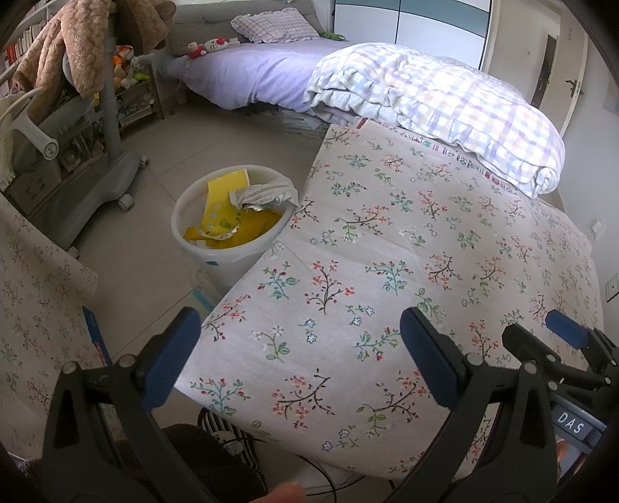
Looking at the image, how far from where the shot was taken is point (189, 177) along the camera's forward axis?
0.847 metres

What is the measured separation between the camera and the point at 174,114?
1297mm

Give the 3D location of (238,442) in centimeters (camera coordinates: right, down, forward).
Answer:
(-11.5, 36.9, 31.6)

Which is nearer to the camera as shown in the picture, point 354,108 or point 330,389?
point 330,389

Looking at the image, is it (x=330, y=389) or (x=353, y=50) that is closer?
(x=330, y=389)

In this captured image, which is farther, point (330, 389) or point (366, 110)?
point (366, 110)

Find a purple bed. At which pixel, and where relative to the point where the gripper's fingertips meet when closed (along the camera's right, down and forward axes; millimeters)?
(251, 72), offset (-191, -708, 620)

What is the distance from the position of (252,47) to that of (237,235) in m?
1.187

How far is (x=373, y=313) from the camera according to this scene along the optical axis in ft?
0.736

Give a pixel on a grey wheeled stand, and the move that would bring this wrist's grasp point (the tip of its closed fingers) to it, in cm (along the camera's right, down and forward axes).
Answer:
(108, 163), offset (-84.0, -38.8, 61.9)

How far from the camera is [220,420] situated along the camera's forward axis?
13.85 inches

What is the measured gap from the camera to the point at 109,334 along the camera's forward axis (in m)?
0.465

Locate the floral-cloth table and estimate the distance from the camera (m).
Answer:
(387, 239), 0.281 m

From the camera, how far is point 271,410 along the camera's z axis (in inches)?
6.52

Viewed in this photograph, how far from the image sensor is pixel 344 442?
148 mm

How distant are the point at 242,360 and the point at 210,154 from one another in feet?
3.143

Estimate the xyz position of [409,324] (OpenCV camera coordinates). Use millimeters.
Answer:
(49, 36, 94)

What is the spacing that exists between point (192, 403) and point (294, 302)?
0.411 meters

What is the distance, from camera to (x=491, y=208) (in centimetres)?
33.2

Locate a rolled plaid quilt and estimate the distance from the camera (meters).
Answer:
(445, 112), 0.381 meters

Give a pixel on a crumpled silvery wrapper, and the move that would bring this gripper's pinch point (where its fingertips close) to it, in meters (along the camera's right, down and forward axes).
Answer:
(263, 194), offset (-0.047, -0.099, 0.174)

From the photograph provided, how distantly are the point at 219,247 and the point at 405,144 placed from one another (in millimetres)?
400

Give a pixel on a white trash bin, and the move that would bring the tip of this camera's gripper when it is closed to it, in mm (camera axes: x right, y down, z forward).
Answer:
(181, 227), offset (-174, -58, 189)
